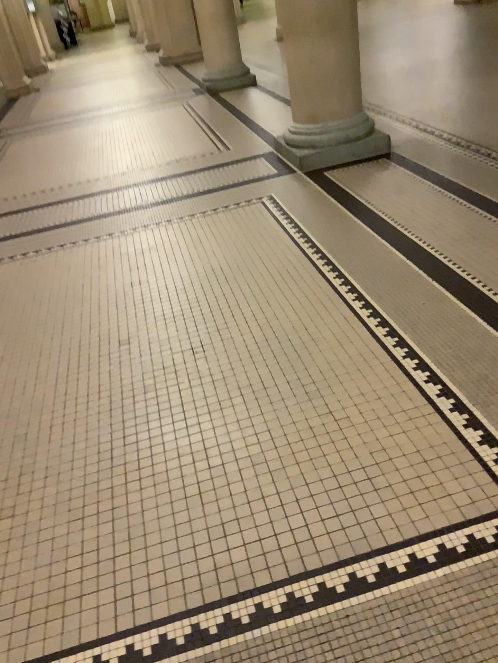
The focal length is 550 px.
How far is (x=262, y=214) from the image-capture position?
3598 mm

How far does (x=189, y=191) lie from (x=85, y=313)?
5.86 feet

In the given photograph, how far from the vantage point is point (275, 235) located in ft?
10.7

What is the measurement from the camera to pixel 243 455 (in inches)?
70.3

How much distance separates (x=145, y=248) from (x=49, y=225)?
1.14 m

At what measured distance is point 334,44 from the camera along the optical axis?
388 centimetres

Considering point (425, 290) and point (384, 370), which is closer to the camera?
point (384, 370)

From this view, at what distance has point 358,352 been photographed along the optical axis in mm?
2146

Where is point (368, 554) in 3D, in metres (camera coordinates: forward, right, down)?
(1.40, 0.31, 0.59)

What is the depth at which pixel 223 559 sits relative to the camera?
1467 millimetres

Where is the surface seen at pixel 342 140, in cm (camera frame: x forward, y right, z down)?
(419, 72, -141)

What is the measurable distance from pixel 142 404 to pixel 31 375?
65cm

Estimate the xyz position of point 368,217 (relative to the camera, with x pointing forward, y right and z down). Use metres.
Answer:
(3.26, 0.72, -0.64)

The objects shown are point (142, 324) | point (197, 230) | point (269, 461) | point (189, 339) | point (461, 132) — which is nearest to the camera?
point (269, 461)

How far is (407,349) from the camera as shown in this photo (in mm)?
2102

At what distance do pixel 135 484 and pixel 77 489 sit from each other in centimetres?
19

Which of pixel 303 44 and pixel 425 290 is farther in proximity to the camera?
pixel 303 44

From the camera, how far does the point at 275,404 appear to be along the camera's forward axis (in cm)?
197

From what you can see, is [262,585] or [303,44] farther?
[303,44]

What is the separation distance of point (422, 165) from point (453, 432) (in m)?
2.72

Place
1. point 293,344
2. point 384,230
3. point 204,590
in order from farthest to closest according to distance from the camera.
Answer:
point 384,230
point 293,344
point 204,590

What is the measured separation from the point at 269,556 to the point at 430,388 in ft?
2.71

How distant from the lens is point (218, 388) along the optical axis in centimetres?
211
